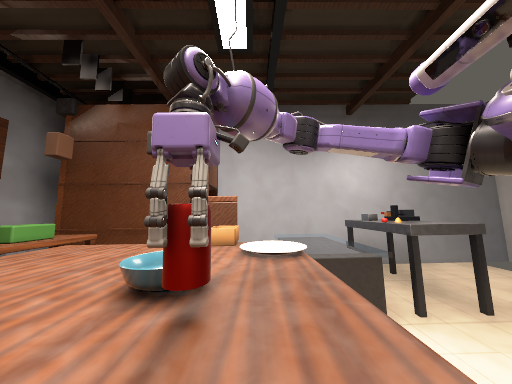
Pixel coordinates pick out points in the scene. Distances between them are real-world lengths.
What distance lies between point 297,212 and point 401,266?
1920 mm

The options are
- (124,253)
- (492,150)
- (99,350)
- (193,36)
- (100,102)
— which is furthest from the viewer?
(100,102)

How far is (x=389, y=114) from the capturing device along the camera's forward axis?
3.55 meters

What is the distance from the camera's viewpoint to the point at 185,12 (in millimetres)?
1896

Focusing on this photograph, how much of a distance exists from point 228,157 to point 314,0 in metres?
2.30

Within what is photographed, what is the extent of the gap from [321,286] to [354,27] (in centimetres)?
285.3

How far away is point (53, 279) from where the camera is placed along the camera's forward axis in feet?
1.38

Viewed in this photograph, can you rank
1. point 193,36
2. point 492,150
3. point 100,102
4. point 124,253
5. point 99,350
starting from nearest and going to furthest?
point 99,350 < point 492,150 < point 124,253 < point 193,36 < point 100,102

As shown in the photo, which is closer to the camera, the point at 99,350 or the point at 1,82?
the point at 99,350

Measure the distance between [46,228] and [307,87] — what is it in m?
3.67

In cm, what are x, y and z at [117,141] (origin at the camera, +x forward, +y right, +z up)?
(263.4, -199.2, 72.6)

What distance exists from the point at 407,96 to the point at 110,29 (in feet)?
15.05

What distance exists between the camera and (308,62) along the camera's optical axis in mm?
2430

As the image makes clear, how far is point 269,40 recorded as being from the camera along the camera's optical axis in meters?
2.22

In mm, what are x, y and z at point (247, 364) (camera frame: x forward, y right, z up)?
(176, -8, -166)

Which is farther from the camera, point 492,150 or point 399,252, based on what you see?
point 399,252

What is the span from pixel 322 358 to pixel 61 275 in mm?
607

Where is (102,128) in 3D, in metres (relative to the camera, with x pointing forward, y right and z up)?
(2.655, -2.225, 0.920)

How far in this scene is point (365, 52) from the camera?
2406 mm

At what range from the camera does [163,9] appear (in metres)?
1.86

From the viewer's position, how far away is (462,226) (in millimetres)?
1670

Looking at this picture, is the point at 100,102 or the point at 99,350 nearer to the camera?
the point at 99,350

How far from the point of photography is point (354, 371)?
16.7cm
